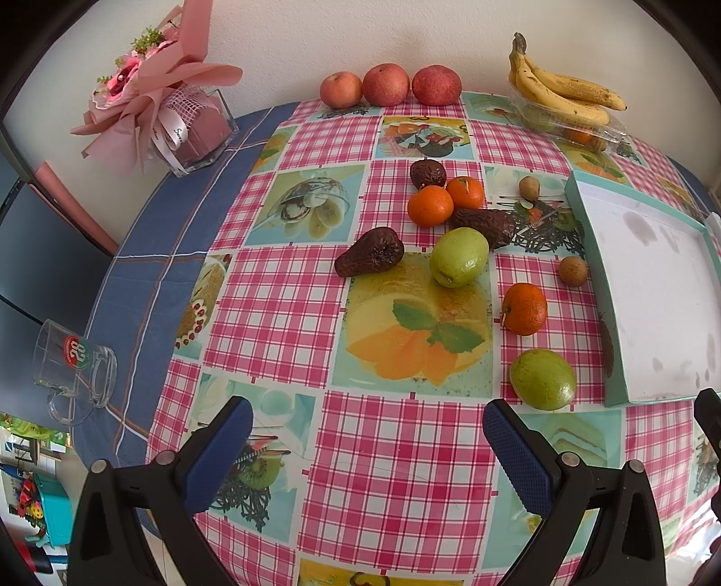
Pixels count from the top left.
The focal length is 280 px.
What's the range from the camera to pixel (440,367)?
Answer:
Roughly 184mm.
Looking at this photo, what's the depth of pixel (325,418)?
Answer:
Roughly 183mm.
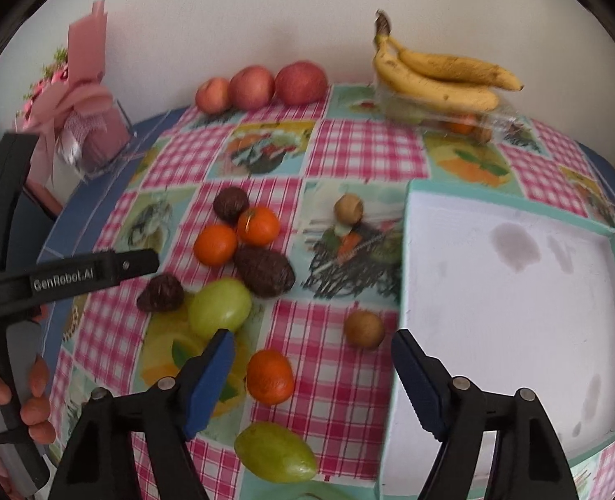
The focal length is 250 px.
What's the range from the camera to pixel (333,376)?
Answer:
Roughly 154mm.
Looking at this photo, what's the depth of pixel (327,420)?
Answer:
Roughly 139mm.
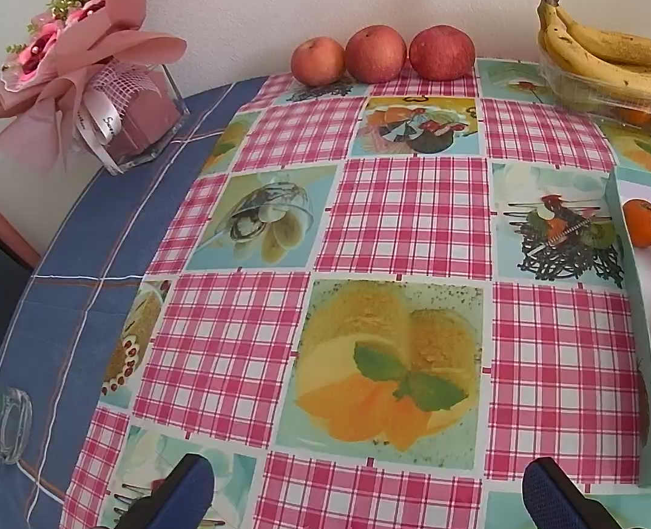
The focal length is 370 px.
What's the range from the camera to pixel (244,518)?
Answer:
Roughly 171mm.
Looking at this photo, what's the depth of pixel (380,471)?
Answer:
Roughly 172mm.
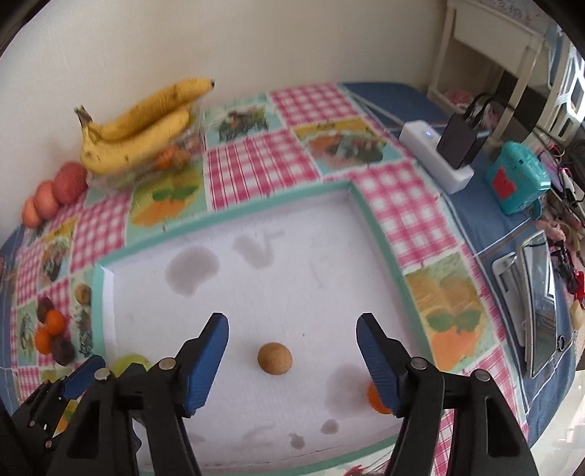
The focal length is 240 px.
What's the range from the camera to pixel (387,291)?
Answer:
Roughly 196mm.
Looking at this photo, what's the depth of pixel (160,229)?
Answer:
Roughly 238mm.
